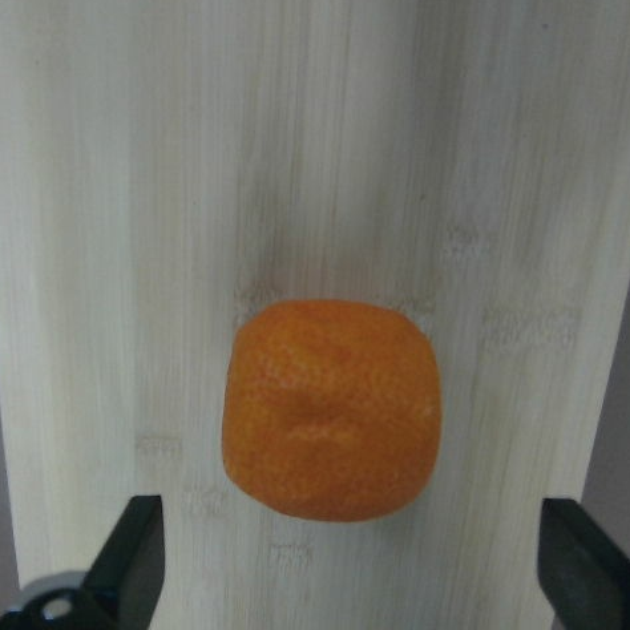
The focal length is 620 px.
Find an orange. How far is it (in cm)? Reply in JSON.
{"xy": [332, 416], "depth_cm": 17.7}
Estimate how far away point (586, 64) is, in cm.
20.9
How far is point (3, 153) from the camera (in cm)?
21.7
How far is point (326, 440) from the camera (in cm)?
17.8
